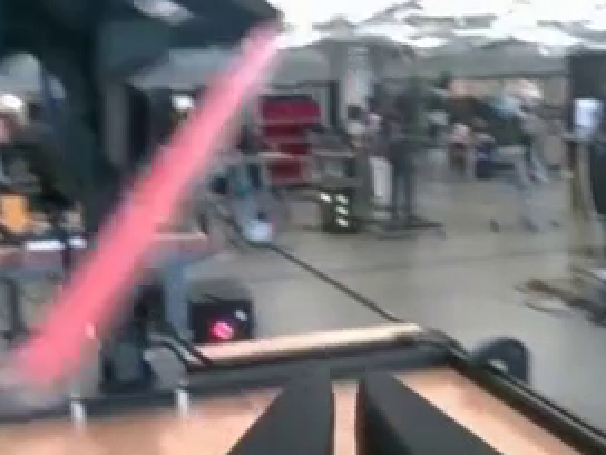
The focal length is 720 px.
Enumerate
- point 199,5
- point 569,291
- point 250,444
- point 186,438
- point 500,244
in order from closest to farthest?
point 250,444
point 199,5
point 186,438
point 569,291
point 500,244

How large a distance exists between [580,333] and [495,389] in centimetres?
311.1

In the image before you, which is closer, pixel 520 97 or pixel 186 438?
pixel 186 438

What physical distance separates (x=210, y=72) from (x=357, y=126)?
17.423ft

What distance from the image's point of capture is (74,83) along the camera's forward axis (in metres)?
0.32

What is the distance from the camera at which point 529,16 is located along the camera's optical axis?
528.9cm

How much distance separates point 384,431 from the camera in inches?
3.31

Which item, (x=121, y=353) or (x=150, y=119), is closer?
(x=150, y=119)

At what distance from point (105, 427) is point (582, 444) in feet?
1.46

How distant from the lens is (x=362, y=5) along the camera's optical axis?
5247mm

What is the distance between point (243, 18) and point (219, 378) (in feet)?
1.78

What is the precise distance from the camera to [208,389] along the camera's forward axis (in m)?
0.78

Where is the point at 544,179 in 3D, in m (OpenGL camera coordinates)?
(1.844, 0.357, -5.629)

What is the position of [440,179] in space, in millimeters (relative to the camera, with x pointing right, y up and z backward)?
(1070, 367, -5760)

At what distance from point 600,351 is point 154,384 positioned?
3.02m

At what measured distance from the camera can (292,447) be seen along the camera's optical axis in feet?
0.25

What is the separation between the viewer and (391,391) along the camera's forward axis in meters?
0.09

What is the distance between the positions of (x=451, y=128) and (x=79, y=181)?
5509 mm

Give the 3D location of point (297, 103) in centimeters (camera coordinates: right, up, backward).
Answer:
(-4.6, 85.0, -509.2)

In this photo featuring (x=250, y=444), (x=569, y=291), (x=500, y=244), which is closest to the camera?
(x=250, y=444)

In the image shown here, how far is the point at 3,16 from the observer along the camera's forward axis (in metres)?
0.27

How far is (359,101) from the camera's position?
5.55 m
